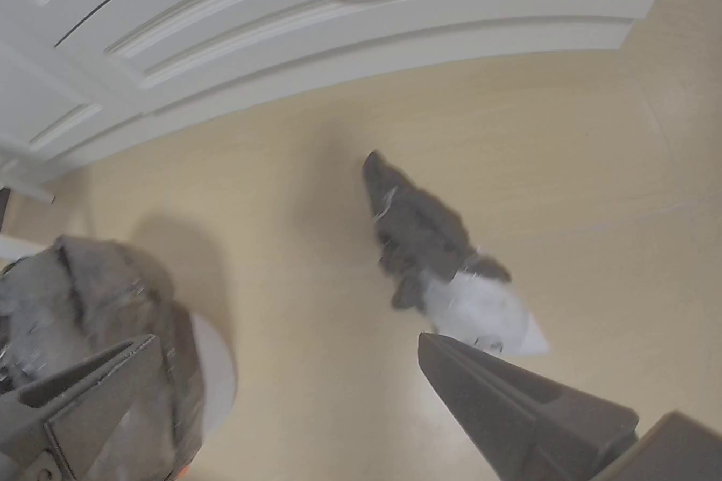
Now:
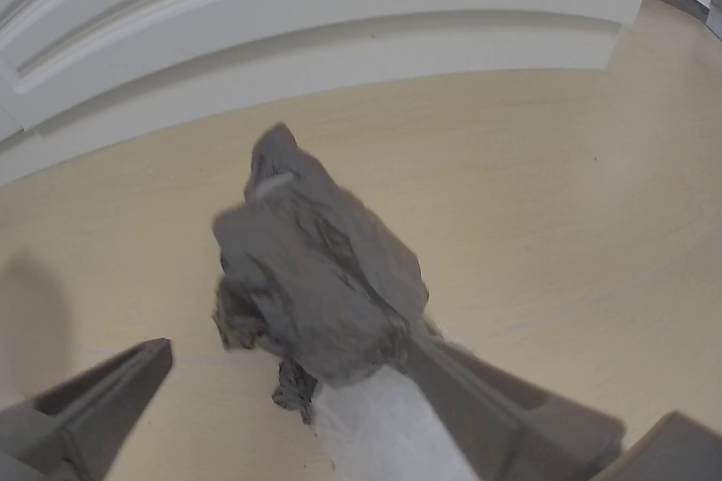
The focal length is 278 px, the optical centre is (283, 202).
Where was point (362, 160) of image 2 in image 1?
[420, 132]
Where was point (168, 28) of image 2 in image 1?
[277, 40]
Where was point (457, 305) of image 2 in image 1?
[475, 228]
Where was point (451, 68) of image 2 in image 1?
[487, 54]
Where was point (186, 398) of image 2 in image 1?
[319, 286]
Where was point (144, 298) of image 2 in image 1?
[281, 230]
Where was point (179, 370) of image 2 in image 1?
[312, 271]
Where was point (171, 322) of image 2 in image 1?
[303, 242]
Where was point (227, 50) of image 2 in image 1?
[320, 52]
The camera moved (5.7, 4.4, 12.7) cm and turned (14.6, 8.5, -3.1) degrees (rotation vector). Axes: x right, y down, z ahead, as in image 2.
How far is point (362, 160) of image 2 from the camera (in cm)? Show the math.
Same point in image 1: (420, 132)
Lens distortion: too large to triangulate
Depth ≈ 23.5 cm
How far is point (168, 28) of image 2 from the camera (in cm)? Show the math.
Same point in image 1: (277, 40)
Lens distortion: too large to triangulate
Depth ≈ 21.4 cm
